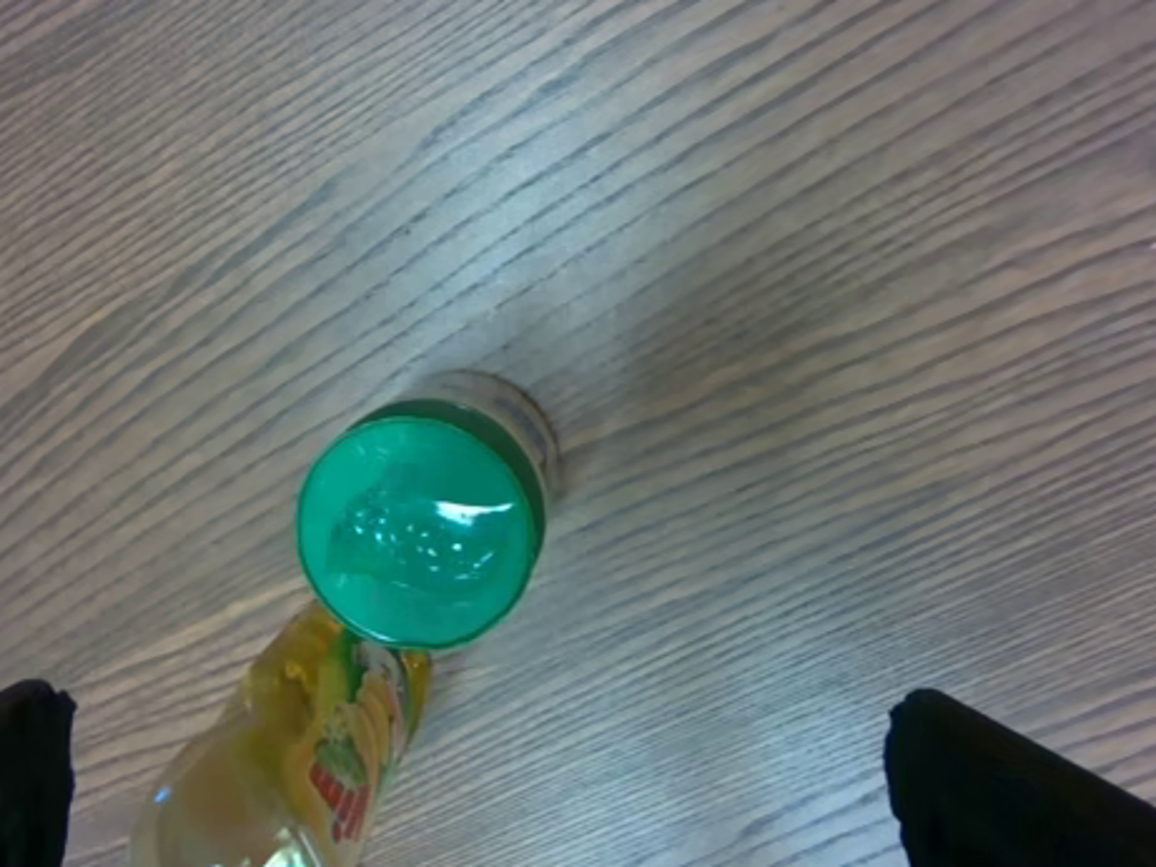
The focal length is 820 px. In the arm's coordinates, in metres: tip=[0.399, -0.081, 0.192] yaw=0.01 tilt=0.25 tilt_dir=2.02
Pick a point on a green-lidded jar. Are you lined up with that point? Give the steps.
Green-lidded jar: at (432, 484)
Where the gripper would land: (561, 415)
Error right in the picture ≈ -0.030 m
Error up in the picture ≈ -0.003 m
Picture right, in the arm's axes = (cos(yaw), sin(yaw)) = (cos(0.01), sin(0.01)) = (1.000, 0.010)
Picture up, in the arm's axes = (-sin(yaw), cos(yaw)) = (-0.010, 1.000)
Move = error right × picture right + error up × picture up = -0.030 × (1.000, 0.010) + (-0.003) × (-0.010, 1.000) = (-0.030, -0.003) m
Goal = tip + move = (0.399, -0.081) + (-0.030, -0.003) = (0.369, -0.084) m
Length of the move = √((-0.030)² + (-0.003)²) = 0.030 m
Lined up (within 0.02 m)? 0.030 ≥ 0.02, so no
